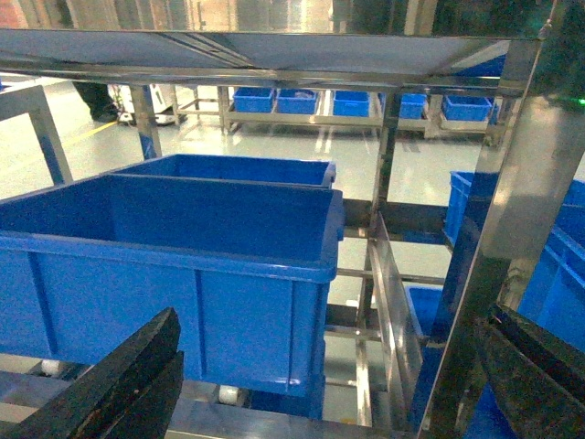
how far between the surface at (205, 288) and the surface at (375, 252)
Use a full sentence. In the real scene, the surface at (205, 288) and the surface at (375, 252) are separated by 62.4 centimetres, point to point.
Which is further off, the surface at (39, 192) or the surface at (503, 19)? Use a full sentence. Between the surface at (39, 192) and the surface at (503, 19), the object deeper in the scene is the surface at (39, 192).
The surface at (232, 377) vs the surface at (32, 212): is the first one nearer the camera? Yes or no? Yes.
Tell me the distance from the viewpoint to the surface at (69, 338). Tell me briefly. The surface at (69, 338) is at a depth of 43.9 centimetres.
